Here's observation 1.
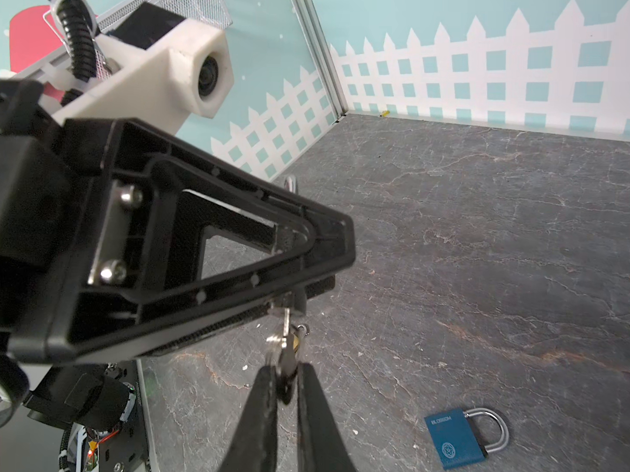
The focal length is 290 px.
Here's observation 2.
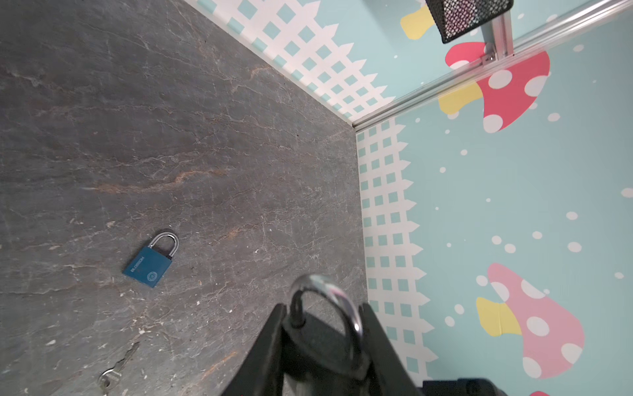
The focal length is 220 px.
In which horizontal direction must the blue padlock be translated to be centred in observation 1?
Left

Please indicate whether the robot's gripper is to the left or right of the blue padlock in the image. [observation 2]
Right

